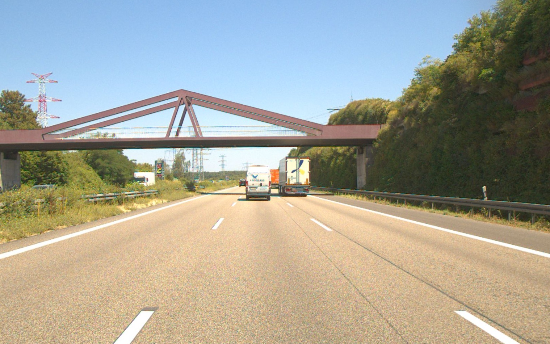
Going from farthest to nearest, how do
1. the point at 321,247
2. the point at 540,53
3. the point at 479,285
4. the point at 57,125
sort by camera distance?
the point at 57,125 → the point at 540,53 → the point at 321,247 → the point at 479,285

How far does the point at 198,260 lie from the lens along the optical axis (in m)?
11.5

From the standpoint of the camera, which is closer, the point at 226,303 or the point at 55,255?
the point at 226,303

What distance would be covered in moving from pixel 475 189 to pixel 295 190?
28.8 m

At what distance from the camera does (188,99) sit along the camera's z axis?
70.4m

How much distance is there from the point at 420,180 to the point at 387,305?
38325 mm

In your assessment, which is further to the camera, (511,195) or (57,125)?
(57,125)

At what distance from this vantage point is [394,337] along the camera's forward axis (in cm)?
586

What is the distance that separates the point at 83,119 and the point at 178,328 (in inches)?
2519

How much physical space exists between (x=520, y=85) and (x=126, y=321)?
2910 centimetres

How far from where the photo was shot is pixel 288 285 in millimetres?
8710

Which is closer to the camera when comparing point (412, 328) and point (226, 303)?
point (412, 328)

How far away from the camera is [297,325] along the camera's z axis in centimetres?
626

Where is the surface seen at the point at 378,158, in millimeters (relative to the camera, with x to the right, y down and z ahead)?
(11060, -1337, 62584)

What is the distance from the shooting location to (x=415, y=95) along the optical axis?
50.7m

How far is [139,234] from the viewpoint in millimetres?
16619

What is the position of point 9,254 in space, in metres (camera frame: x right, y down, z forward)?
(-5.51, 1.63, 11.99)

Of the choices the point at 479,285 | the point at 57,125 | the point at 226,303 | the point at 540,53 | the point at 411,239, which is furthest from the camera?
the point at 57,125

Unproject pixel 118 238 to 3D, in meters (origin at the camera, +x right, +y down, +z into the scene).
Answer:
(-4.21, 1.70, 15.64)

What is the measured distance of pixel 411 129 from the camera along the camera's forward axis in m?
51.0

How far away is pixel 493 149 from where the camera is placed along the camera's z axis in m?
31.8

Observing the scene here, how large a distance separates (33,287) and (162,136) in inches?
2335

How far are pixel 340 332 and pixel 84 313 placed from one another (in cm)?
294
